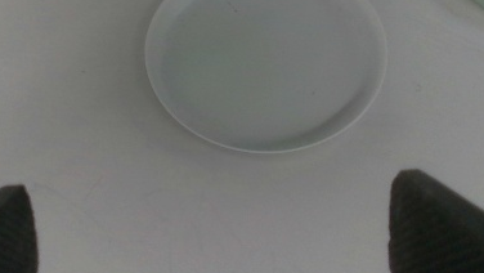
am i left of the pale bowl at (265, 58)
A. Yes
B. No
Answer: A. Yes
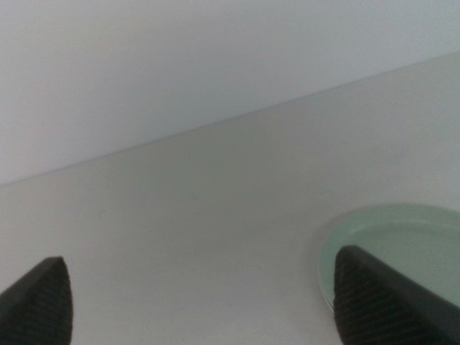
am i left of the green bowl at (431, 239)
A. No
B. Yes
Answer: B. Yes
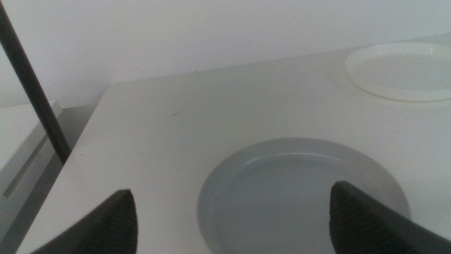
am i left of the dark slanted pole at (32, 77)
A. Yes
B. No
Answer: B. No
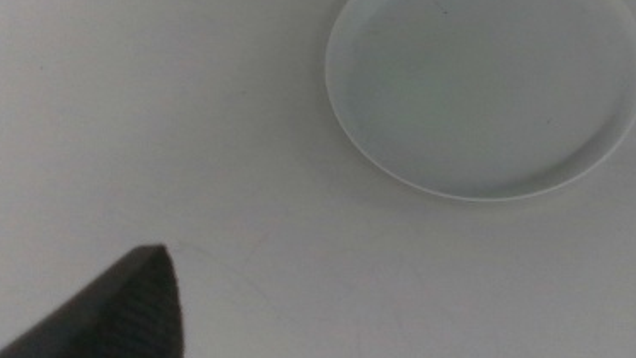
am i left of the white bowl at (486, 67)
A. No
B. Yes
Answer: B. Yes
